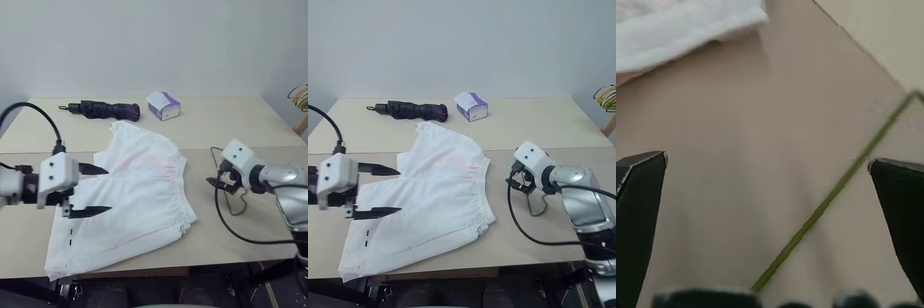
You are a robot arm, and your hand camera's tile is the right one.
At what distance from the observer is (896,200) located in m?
0.089

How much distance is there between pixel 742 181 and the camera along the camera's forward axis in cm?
18.0

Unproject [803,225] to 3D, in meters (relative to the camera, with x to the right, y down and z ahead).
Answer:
(0.018, 0.040, 0.185)

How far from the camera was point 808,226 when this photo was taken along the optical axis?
186 mm

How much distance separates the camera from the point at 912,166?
0.084 meters

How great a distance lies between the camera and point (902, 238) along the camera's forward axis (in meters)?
0.087

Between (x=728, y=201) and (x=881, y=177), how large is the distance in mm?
94

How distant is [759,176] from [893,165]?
0.103 meters

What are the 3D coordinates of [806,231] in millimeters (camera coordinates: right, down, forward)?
(20, 43, 184)

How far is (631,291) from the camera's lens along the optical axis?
0.067 meters

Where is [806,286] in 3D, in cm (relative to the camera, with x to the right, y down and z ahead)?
(1.9, 6.8, 17.3)

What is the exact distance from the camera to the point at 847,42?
0.852 ft

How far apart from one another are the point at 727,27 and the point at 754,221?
120 mm

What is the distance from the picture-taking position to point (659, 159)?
93 mm

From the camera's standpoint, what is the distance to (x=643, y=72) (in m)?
0.179
